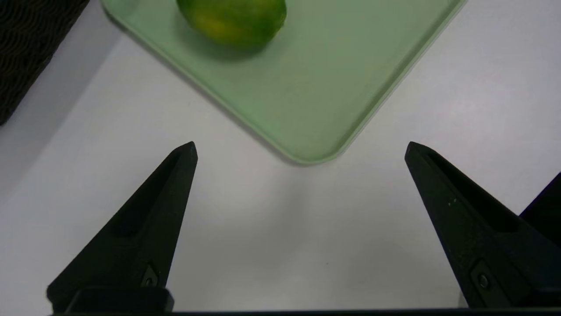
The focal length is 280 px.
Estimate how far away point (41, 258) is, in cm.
28.0
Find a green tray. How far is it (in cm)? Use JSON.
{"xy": [304, 89], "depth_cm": 24.0}
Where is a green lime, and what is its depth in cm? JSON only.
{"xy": [240, 23], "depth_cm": 19.6}
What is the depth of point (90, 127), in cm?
27.0
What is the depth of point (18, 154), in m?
0.282
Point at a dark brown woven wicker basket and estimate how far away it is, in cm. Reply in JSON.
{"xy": [37, 21], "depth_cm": 23.6}
